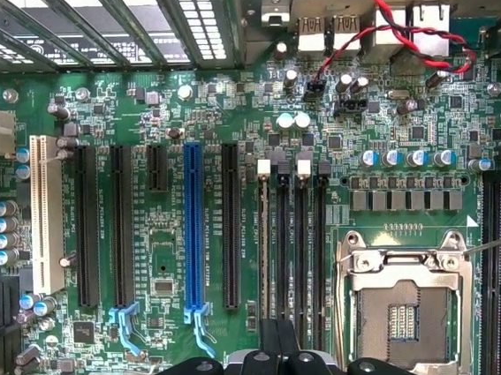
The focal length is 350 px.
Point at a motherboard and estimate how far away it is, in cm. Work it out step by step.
Location: (196, 206)
Edge pixels: (4, 232), (484, 220)
Apparent size = sqrt((484 - 4)^2 + (232 - 220)^2) = 480 px
True size ≈ 27.2 cm
Depth = focal length * true size / apparent size = 350 * 27.2 / 480 = 19.8 cm
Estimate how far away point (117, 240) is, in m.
0.195
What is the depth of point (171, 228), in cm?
19.8
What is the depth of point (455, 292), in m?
0.192
